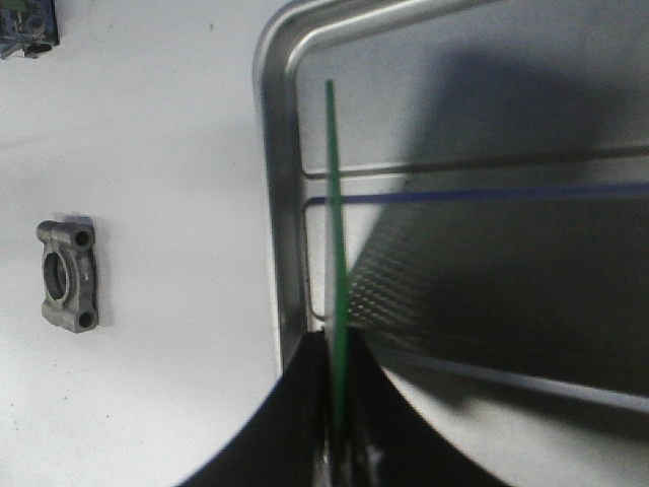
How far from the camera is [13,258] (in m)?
0.319

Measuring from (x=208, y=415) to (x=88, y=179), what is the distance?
12.8 centimetres

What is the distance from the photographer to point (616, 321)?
10.6 cm

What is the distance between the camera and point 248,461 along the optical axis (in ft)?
0.222

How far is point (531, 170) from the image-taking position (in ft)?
0.371

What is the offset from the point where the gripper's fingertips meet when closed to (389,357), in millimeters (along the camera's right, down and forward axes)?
(17, 4, 26)

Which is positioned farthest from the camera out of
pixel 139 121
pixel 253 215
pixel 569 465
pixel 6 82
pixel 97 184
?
pixel 6 82

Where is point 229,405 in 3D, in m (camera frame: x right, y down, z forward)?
(-0.039, 0.068, 0.196)

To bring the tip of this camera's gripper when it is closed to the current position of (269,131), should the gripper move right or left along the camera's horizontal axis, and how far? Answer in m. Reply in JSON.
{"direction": "left", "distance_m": 0.019}

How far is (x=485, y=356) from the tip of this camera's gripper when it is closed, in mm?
39

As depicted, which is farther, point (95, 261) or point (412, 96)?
point (95, 261)

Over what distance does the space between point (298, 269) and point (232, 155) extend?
0.050 meters

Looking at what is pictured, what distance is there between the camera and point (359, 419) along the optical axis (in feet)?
0.256

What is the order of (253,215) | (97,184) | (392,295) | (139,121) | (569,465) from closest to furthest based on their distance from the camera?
(569,465), (392,295), (253,215), (139,121), (97,184)

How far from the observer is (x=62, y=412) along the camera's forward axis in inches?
11.76

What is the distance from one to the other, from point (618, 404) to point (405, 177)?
0.234 feet

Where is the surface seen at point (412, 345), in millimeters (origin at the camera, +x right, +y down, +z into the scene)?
(23, 31, 138)

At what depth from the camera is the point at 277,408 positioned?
8.1 centimetres

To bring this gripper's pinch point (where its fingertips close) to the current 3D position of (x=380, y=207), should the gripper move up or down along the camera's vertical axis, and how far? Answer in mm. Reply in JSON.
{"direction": "up", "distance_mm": 39}

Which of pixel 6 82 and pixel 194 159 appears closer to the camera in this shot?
pixel 194 159

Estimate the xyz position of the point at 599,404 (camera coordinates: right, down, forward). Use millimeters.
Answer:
(60, 38, 110)

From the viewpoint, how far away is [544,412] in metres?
0.118

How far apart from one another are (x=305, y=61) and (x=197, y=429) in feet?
0.511

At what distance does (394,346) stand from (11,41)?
0.229 m

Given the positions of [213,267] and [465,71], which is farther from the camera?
[213,267]

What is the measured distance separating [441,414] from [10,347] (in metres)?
0.322

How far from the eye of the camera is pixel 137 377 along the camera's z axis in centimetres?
23.9
